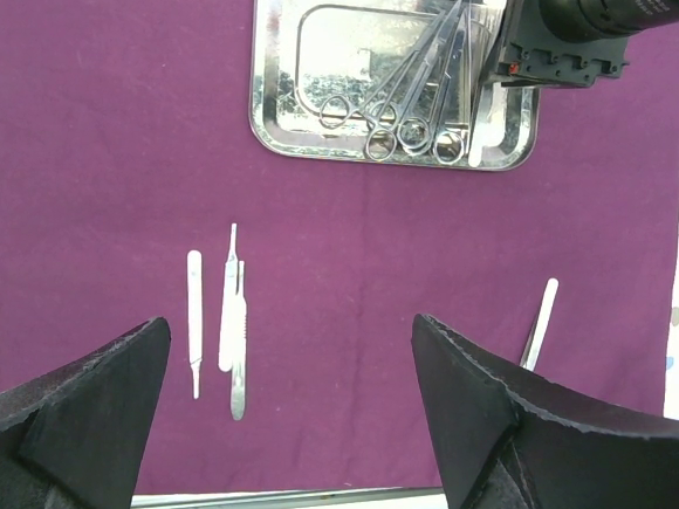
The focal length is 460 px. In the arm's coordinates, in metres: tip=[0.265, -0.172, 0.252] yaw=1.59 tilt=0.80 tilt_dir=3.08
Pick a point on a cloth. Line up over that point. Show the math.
Cloth: pixel (87, 138)
Spot straight below the gripper: (277, 262)
Error right in the picture ≈ -0.152 m
Error up in the picture ≈ 0.100 m
Picture right, in the arm's axes = (cos(yaw), sin(yaw)) = (cos(1.59), sin(1.59)) = (-0.019, 1.000)
Picture up, in the arm's axes = (-sin(yaw), cos(yaw)) = (-1.000, -0.019)
Move = error right * picture right + error up * picture up = -0.152 * (-0.019, 1.000) + 0.100 * (-1.000, -0.019) = (-0.097, -0.154) m
New position = tip + move = (0.265, -0.172) + (-0.097, -0.154) = (0.168, -0.326) m
Length of the move = sqrt((-0.097)^2 + (-0.154)^2) = 0.182 m
Lined up already (within 0.02 m)? 0.182 >= 0.02, so no
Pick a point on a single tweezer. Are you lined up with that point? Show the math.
Single tweezer: pixel (540, 320)
Spot straight below the gripper: (277, 262)
Error right in the picture ≈ 0.236 m
Error up in the picture ≈ -0.053 m
Picture right, in the arm's axes = (cos(yaw), sin(yaw)) = (cos(1.59), sin(1.59)) = (-0.019, 1.000)
Picture up, in the arm's axes = (-sin(yaw), cos(yaw)) = (-1.000, -0.019)
Move = error right * picture right + error up * picture up = 0.236 * (-0.019, 1.000) + (-0.053) * (-1.000, -0.019) = (0.049, 0.237) m
New position = tip + move = (0.265, -0.172) + (0.049, 0.237) = (0.314, 0.065) m
Length of the move = sqrt(0.049^2 + 0.237^2) = 0.242 m
Lined up (within 0.02 m)? 0.242 >= 0.02, so no
